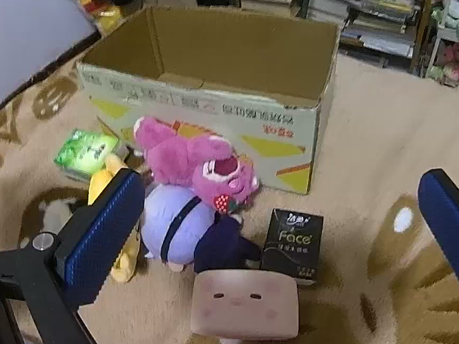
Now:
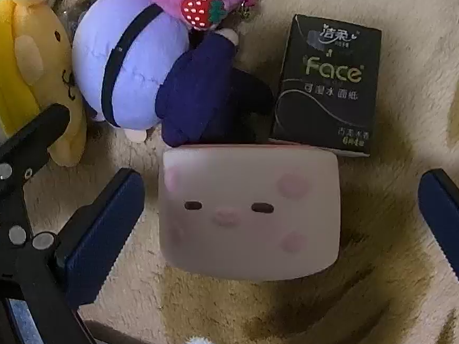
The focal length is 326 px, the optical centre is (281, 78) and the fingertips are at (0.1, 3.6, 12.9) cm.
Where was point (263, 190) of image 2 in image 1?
[256, 288]
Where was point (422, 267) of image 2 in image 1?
out of view
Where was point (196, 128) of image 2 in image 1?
[217, 264]
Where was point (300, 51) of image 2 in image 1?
[276, 228]
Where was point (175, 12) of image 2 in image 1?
[209, 202]
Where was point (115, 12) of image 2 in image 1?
[176, 197]
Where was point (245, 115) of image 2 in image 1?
[245, 260]
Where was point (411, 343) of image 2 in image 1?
out of view
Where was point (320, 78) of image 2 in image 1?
[287, 241]
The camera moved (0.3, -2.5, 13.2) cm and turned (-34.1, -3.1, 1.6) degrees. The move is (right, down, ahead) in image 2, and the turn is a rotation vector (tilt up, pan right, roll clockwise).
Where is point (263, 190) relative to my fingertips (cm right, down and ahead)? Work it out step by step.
Same point in image 1: (256, 288)
Lens distortion: too large to triangulate
Estimated depth: about 11.0 cm
Right of the camera: about -0.6 cm
Down from the camera: about 4.0 cm
Offset = (right, down, depth) - fingertips = (-0.6, 4.0, 11.0) - (0.1, 3.6, 12.9) = (-0.7, 0.4, -1.9) cm
If I closed now, would that point be between the fingertips? yes
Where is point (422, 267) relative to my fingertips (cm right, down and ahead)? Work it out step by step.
Same point in image 1: out of view, so can't triangulate
Estimated depth: about 13.7 cm
Right of the camera: about 7.3 cm
Down from the camera: about 9.9 cm
Offset = (right, down, depth) - fingertips = (7.3, 9.9, 13.7) - (0.1, 3.6, 12.9) = (7.2, 6.3, 0.8) cm
If I closed now, would that point be between the fingertips? no
